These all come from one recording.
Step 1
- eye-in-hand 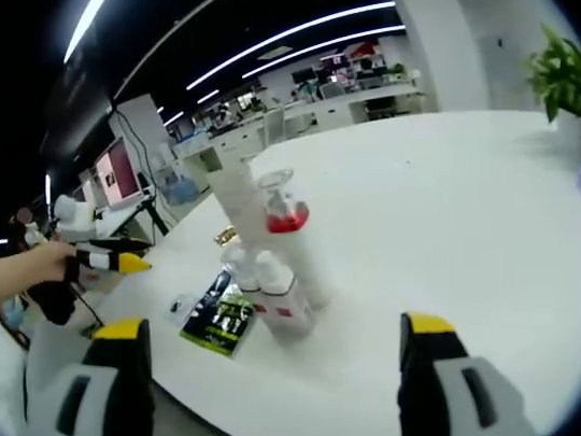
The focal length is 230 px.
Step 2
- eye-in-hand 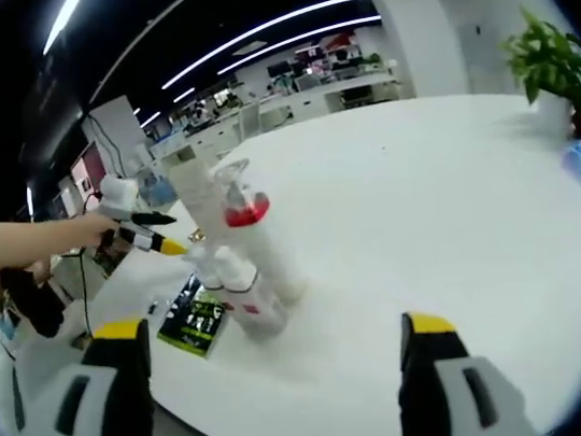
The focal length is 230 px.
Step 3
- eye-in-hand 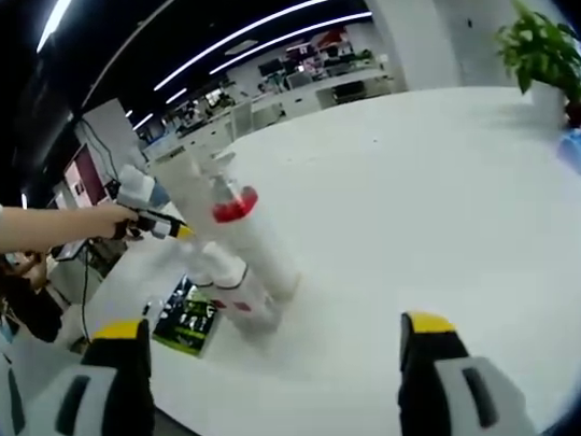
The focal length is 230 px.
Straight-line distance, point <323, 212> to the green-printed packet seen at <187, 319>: 0.8 ft.
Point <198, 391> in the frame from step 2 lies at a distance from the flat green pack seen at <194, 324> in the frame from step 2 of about 0.3 ft.
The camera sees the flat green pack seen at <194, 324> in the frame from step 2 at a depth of 0.9 ft.
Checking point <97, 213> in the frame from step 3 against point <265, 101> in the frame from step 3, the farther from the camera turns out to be point <265, 101> in the frame from step 3.
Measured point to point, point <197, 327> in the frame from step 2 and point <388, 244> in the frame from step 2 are 0.9 ft apart.
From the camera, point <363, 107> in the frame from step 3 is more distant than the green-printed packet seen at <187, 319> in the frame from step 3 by 1.8 ft.
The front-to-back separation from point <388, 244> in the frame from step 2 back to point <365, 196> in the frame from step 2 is 0.3 ft.
